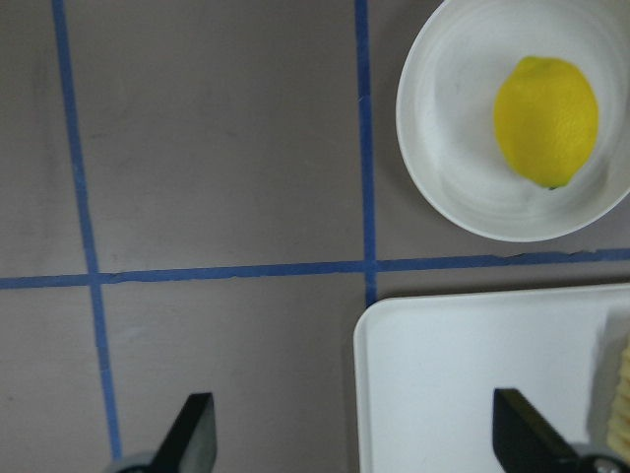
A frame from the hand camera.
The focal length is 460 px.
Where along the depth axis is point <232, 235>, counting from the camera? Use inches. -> ~15.1 in.
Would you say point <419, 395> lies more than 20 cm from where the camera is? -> Yes.
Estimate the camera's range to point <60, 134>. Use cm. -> ~37.3 cm.
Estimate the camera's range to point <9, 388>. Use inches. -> ~16.4 in.
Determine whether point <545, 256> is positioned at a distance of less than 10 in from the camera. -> No.
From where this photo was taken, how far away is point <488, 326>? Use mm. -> ~390 mm.
